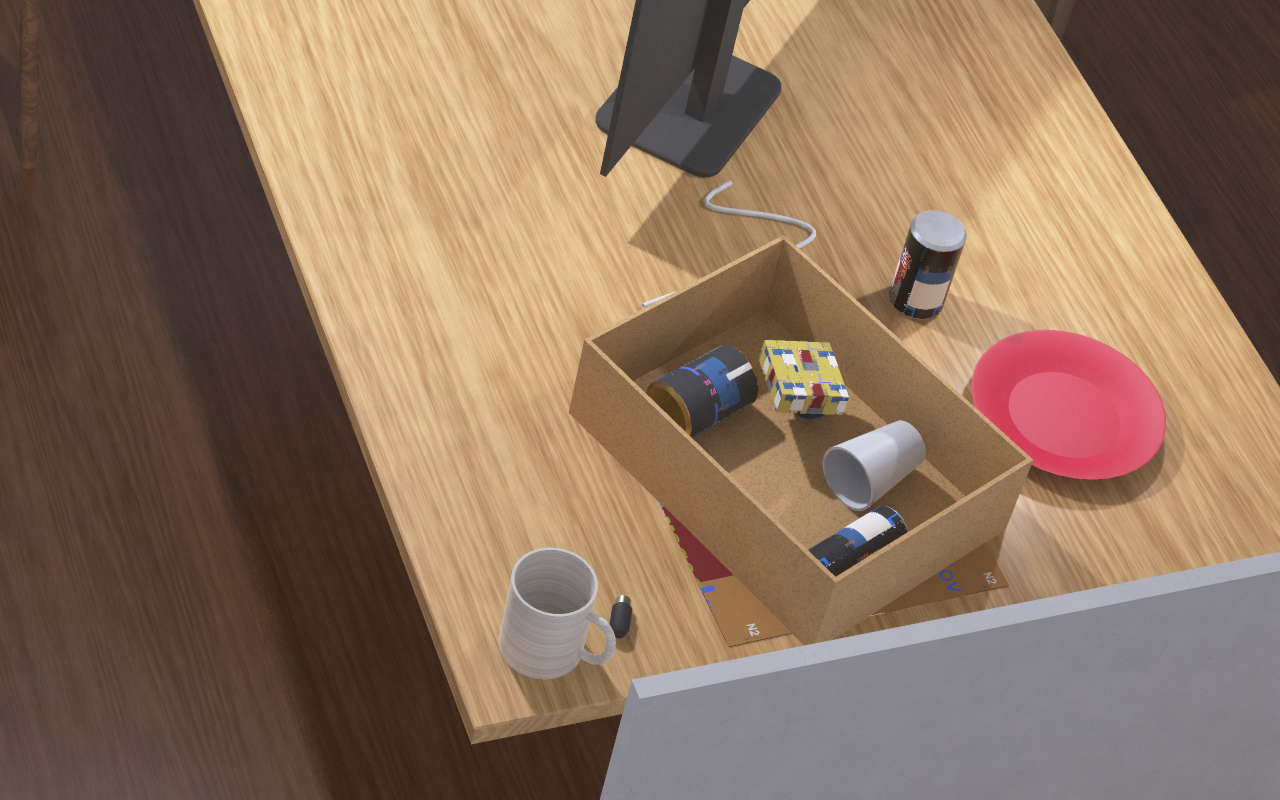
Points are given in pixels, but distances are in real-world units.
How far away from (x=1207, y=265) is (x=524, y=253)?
1.81 metres

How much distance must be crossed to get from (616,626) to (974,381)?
573mm

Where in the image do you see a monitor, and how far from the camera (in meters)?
(685, 87), 3.623 meters

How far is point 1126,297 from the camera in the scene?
11.523 ft

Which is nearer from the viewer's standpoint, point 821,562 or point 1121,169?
point 821,562

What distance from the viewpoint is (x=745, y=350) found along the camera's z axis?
3.35 meters

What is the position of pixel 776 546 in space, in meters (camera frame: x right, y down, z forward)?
(0.142, 0.152, 3.039)

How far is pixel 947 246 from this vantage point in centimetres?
334.3

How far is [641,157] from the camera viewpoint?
354.0 cm

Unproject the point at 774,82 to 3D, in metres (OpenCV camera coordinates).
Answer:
(0.168, -0.397, 3.656)

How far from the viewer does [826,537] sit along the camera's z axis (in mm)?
3179

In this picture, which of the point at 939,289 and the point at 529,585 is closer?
the point at 529,585

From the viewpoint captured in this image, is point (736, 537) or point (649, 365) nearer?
point (736, 537)

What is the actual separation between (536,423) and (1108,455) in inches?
25.77

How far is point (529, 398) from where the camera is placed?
10.659 ft

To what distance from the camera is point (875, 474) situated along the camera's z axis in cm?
316.3

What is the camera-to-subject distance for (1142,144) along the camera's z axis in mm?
5035

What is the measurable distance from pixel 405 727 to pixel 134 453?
0.60 meters

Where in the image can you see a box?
[803, 377]
